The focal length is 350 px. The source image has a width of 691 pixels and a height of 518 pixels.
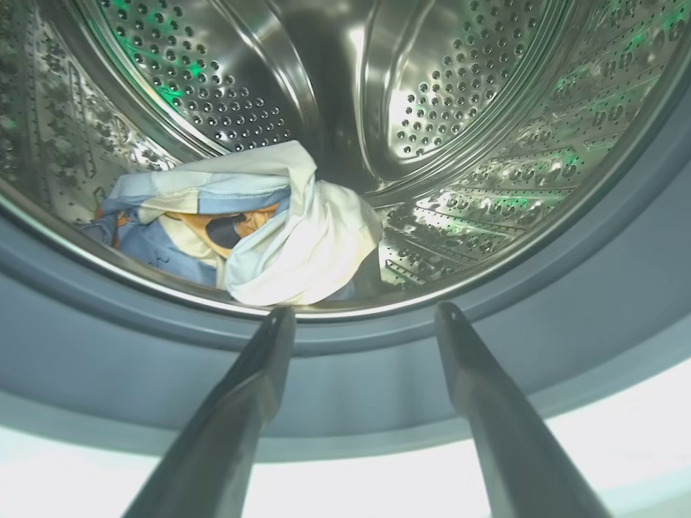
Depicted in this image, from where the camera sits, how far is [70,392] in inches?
5.95

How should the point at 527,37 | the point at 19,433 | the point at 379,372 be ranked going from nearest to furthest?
the point at 19,433 < the point at 379,372 < the point at 527,37

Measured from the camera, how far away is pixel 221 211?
0.237m

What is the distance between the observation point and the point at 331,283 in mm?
224

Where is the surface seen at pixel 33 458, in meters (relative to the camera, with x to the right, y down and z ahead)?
(-0.120, 0.077, 0.140)

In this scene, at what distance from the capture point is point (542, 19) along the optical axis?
0.311 meters

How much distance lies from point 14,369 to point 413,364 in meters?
0.168

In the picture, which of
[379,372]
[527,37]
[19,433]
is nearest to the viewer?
[19,433]

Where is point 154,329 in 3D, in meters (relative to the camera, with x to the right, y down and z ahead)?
(-0.100, 0.037, 0.194)

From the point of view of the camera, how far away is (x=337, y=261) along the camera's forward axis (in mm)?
226

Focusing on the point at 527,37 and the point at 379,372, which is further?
the point at 527,37

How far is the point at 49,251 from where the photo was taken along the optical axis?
0.185 meters

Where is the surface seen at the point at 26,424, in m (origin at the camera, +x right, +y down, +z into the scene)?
(-0.118, 0.062, 0.136)

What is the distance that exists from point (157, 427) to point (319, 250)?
0.120m

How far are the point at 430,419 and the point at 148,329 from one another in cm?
14.9

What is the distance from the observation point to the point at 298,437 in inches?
6.46

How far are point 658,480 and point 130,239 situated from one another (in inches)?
12.20

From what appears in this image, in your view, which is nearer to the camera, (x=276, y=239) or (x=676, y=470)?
(x=676, y=470)

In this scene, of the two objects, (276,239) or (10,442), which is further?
(276,239)

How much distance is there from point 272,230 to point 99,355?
10.6cm

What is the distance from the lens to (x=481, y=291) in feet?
0.574

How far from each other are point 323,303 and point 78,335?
4.81 inches

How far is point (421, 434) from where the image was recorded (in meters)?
0.152
